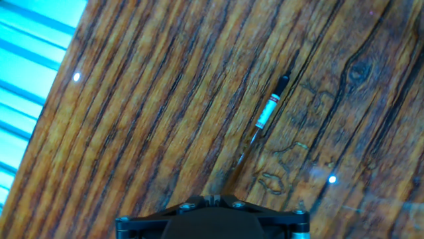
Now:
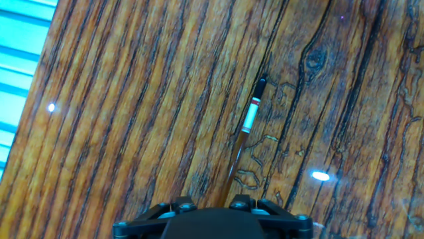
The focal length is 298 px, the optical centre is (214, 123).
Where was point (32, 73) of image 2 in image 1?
[66, 46]
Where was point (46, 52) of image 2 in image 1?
[82, 26]
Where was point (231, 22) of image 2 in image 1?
[277, 21]
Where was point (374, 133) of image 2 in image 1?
[408, 155]
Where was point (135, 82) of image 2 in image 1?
[170, 70]
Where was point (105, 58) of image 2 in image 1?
[142, 42]
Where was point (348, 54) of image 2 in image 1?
[393, 70]
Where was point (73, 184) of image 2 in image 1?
[97, 164]
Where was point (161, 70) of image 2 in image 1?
[197, 61]
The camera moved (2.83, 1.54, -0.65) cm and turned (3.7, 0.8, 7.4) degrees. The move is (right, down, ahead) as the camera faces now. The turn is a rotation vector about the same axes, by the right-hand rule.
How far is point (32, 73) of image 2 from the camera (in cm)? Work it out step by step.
In image 1: (66, 46)
Lens distortion: small
With the camera's turn undone = (66, 46) rotated by (-3.7, -0.8, -7.4) degrees = (55, 85)
Disparity in x = 55 - 32 = 23 px
Pixels from centre = 55 - 214 = -159 px
Depth = (focal length × move right - pixels from centre × move ahead) / disparity = (298 × 2.83 - (-159) × (-0.65)) / 23 = (843.34 - 103.35) / 23 = 739.99 / 23 = 32.2 cm
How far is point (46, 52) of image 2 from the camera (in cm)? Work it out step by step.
In image 1: (82, 26)
Lens distortion: small
With the camera's turn undone = (82, 26) rotated by (-3.7, -0.8, -7.4) degrees = (69, 64)
Disparity in x = 69 - 46 = 23 px
Pixels from centre = 69 - 214 = -145 px
Depth = (focal length × move right - pixels from centre × move ahead) / disparity = (298 × 2.83 - (-145) × (-0.65)) / 23 = (843.34 - 94.25) / 23 = 749.09 / 23 = 32.6 cm
